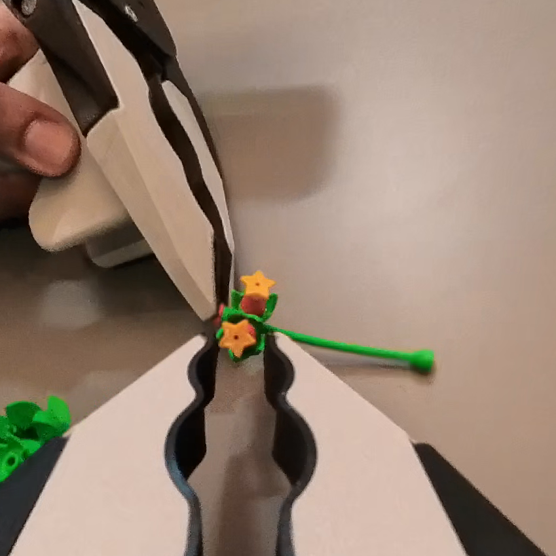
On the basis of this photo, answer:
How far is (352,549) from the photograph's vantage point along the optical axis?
0.225 feet

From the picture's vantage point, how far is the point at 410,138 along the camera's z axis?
21.7cm

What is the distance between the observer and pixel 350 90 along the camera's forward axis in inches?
9.39

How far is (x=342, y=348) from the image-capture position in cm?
17.1

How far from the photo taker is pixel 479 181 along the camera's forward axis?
7.83 inches

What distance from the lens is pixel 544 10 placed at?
0.233 m

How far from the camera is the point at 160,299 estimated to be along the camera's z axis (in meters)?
0.206

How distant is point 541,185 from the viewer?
19.2cm
